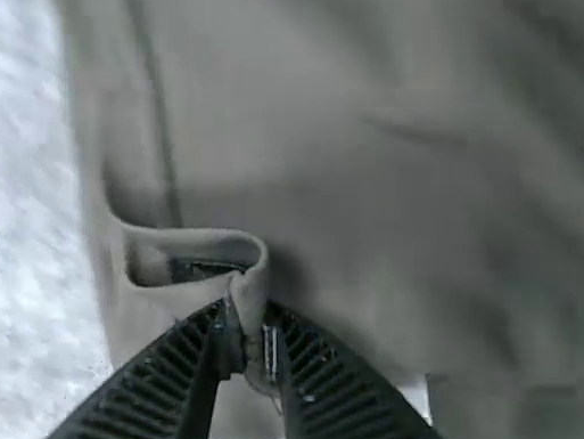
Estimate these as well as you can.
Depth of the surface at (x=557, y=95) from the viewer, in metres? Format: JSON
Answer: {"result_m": 0.123}
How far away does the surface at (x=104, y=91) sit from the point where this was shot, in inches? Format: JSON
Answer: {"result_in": 5.0}
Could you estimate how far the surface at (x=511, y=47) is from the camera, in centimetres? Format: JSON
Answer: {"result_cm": 12.1}
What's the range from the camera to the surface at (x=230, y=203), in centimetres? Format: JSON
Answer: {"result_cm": 13.2}
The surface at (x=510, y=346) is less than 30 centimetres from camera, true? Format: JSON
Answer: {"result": true}
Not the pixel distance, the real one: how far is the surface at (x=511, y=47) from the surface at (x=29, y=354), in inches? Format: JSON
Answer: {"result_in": 6.1}
